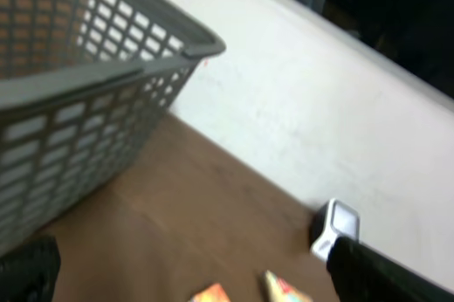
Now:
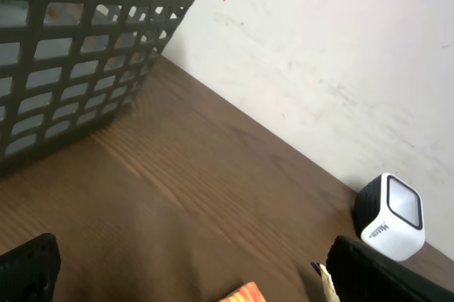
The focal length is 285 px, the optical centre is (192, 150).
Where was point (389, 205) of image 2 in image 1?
[333, 225]
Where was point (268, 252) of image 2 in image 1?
[234, 264]
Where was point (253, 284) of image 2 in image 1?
[219, 284]
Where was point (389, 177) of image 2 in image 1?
[336, 202]
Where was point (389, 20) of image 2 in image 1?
[329, 84]
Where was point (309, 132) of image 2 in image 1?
[276, 165]
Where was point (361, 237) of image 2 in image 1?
[312, 250]
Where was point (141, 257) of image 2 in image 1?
[144, 270]
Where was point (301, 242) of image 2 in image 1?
[261, 256]
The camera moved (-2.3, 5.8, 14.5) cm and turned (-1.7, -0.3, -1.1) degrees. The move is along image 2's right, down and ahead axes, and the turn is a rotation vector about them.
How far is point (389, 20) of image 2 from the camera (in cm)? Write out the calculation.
Match in image 1: (329, 84)
Lens distortion: small
Without the rotation = (329, 84) rotated by (1.7, 0.3, 1.1) degrees = (333, 78)
Parallax in y = 78 - 20 = 58 px
Pixels from centre = 78 - 150 = -72 px
Depth = (focal length * move down - pixels from centre * move ahead) / parallax = (285 * 5.8 - (-72) * 14.5) / 58 = (1653 - (-1044)) / 58 = 2697 / 58 = 46.5 cm
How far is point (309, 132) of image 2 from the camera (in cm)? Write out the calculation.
Match in image 1: (276, 165)
Lens distortion: small
Without the rotation = (276, 165) rotated by (1.7, 0.3, 1.1) degrees = (277, 158)
Parallax in x = 277 - 309 = -32 px
Pixels from centre = 277 - 192 = 85 px
Depth = (focal length * move right - pixels from centre * move ahead) / parallax = (285 * (-2.3) - 85 * 14.5) / (-32) = (-655.5 - 1232.5) / (-32) = -1888 / (-32) = 59.0 cm
